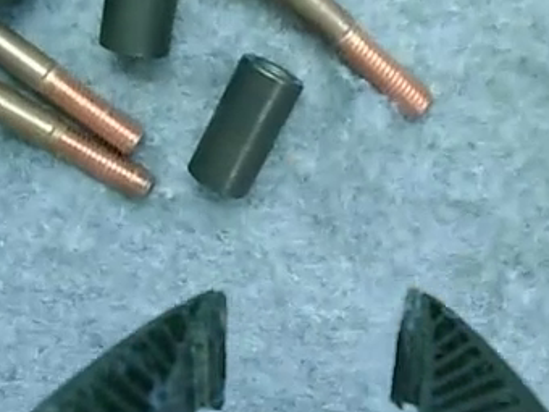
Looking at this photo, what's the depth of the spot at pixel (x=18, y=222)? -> The estimated depth of the spot at pixel (x=18, y=222) from the camera is 21.3 cm.
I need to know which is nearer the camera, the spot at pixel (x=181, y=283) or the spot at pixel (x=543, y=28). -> The nearer to the camera, of the spot at pixel (x=181, y=283) and the spot at pixel (x=543, y=28), is the spot at pixel (x=543, y=28).
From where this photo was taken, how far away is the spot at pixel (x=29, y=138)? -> The spot at pixel (x=29, y=138) lies at roughly 19.7 cm from the camera.
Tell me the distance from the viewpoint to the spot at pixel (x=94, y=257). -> From the lens, the spot at pixel (x=94, y=257) is about 21.5 cm away.
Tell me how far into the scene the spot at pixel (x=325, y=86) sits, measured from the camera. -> The range from the camera to the spot at pixel (x=325, y=86) is 19.3 cm.
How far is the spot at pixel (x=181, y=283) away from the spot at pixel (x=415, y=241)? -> From the spot at pixel (x=181, y=283) to the spot at pixel (x=415, y=241) it is 6.9 cm.
